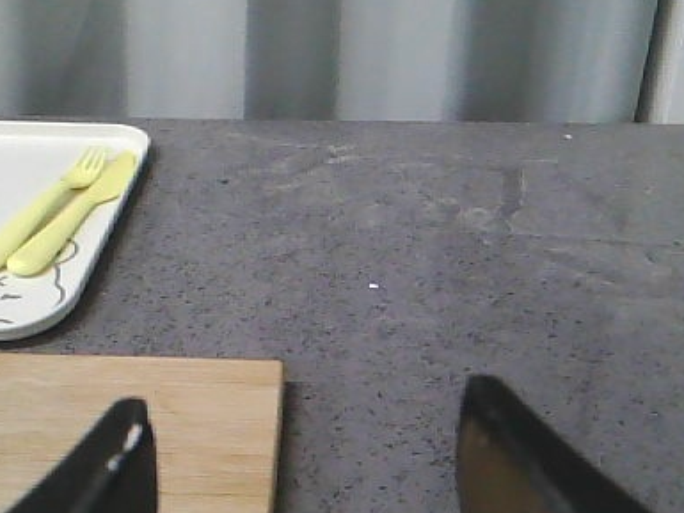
Could you estimate how far point [477, 244] is from the camera?
A. 100.1 cm
B. 54.6 cm
Answer: B
How far is point [27, 283] from where the picture was taken?
A. 203.8 cm
B. 48.3 cm
C. 99.2 cm
D. 23.5 cm
Answer: B
which one is more distant point [121, 359] or point [452, 7]
A. point [121, 359]
B. point [452, 7]
Answer: B
Tell me if point [354, 348] is farther away than point [166, 155].
A. No
B. Yes
Answer: A
